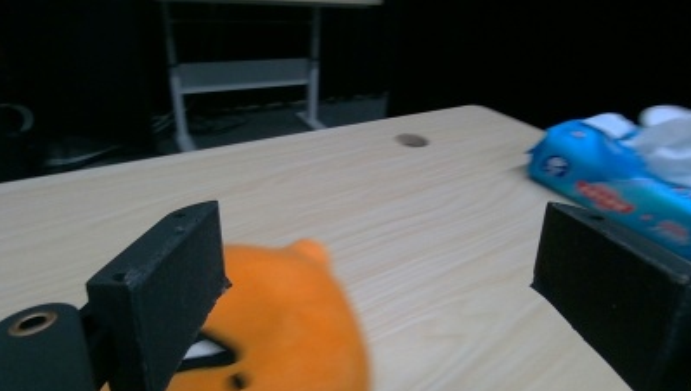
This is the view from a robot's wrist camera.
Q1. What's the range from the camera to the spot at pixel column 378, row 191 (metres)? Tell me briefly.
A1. It's about 0.43 meters away.

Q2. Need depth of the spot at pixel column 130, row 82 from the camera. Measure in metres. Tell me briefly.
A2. About 1.45 meters.

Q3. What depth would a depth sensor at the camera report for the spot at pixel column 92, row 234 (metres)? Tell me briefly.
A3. 0.33 meters, roughly.

